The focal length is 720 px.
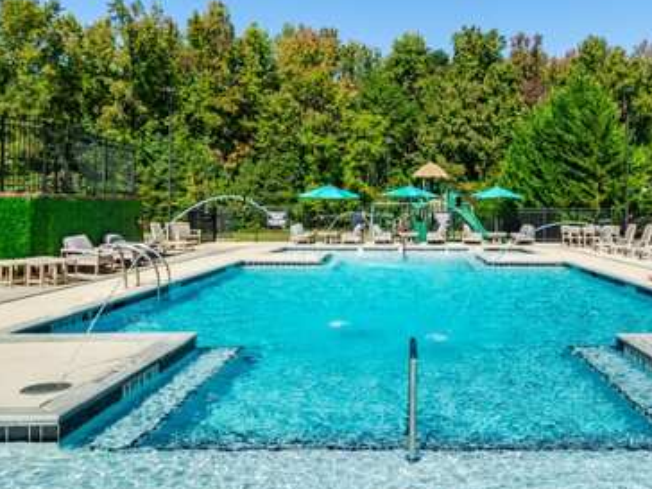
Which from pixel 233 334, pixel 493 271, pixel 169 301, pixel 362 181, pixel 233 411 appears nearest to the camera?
pixel 233 411

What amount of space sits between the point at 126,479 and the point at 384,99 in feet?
144

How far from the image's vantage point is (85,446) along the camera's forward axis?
5261 millimetres

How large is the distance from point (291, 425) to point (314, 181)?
111ft

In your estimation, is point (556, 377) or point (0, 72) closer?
point (556, 377)

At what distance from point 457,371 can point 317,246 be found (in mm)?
19336

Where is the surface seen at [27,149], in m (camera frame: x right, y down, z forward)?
(-6.04, -1.97, 15.36)

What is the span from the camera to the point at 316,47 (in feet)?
157

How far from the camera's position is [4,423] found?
5.20m

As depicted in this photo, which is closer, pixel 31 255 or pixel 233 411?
pixel 233 411

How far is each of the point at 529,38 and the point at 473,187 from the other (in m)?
16.8

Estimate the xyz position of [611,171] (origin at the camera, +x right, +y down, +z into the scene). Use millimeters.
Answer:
(14046, -3592, 33790)

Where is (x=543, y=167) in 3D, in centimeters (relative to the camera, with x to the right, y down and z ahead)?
(1070, -378, 3414)

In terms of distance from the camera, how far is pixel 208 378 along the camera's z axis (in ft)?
24.2

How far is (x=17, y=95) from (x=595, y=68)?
35.8 metres

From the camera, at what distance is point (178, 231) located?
25265 mm

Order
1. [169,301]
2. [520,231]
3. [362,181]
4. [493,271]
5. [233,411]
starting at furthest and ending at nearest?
[362,181], [520,231], [493,271], [169,301], [233,411]

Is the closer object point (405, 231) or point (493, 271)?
point (493, 271)

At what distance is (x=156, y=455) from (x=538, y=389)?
3.69 meters

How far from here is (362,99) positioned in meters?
48.0

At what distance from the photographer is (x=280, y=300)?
13.9 meters

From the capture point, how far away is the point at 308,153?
40041 millimetres

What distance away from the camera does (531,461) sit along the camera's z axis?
4799mm
